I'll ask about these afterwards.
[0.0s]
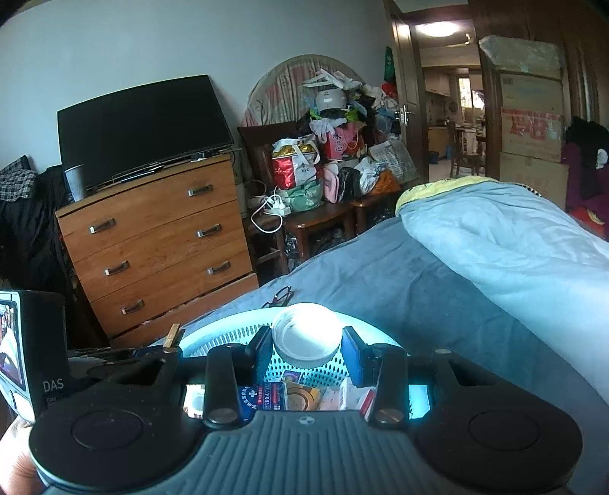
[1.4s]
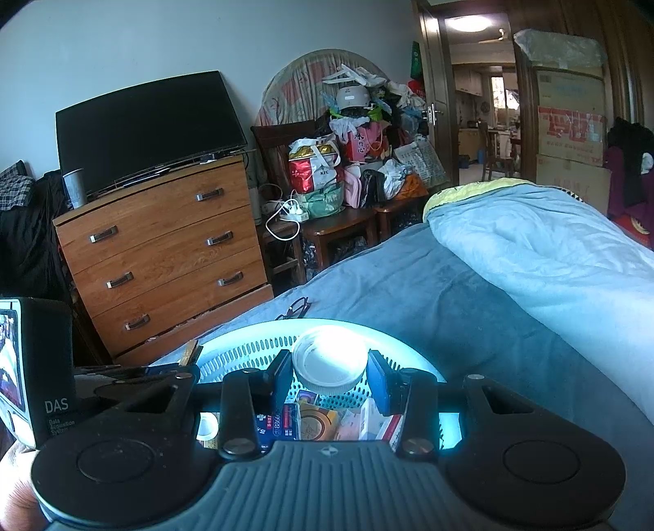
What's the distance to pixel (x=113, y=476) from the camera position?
I'd estimate 3.8 centimeters.
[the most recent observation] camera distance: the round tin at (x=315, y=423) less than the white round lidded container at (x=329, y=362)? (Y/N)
N.
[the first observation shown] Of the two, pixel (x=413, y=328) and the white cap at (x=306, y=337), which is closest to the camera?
That would be the white cap at (x=306, y=337).
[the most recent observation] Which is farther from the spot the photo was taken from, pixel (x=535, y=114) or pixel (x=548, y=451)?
Looks like pixel (x=535, y=114).
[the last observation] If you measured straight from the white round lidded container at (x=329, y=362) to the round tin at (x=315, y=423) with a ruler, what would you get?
I'd say 22.8 centimeters.
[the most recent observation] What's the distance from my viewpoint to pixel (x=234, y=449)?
Estimated at 5.5 centimeters.
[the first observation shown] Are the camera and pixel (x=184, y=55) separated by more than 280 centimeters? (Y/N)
N.
